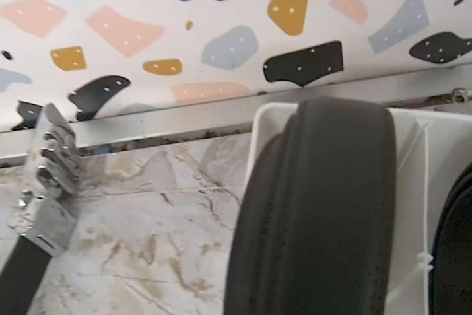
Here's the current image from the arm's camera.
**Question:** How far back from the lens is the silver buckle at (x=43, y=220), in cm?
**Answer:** Its depth is about 25.0 cm.

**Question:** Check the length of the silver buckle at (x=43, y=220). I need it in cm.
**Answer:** Approximately 7.9 cm.

